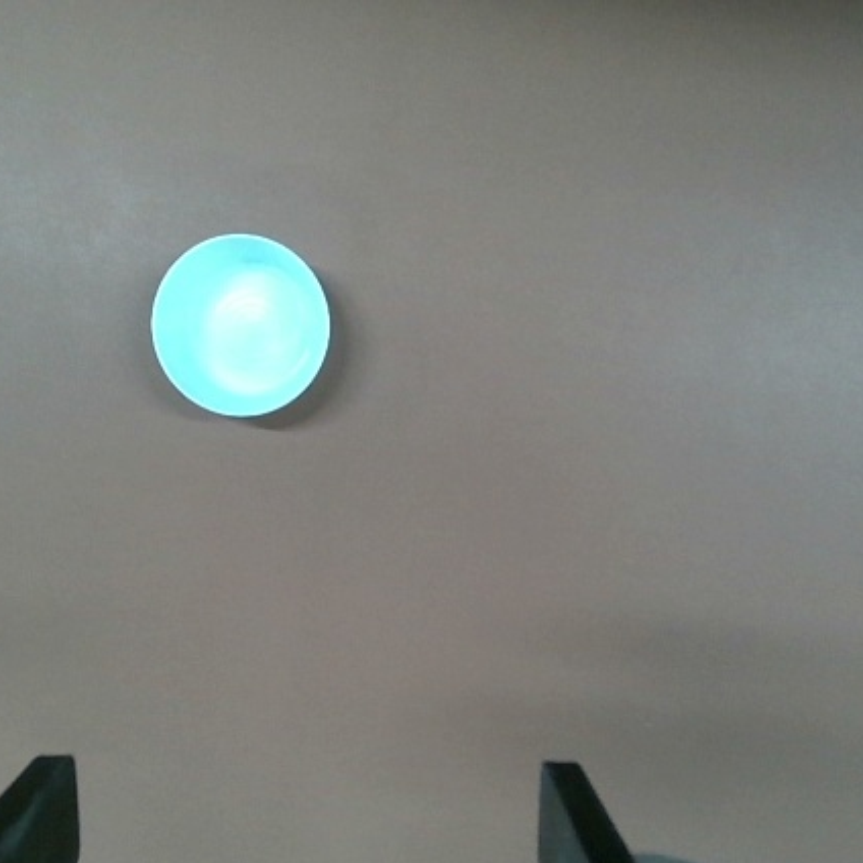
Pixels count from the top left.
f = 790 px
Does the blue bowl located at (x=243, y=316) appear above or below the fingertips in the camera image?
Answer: above
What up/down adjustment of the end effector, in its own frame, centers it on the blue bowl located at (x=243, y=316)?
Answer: up by 13.7 centimeters
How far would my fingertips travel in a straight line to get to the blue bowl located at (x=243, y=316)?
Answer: 44.1 centimeters
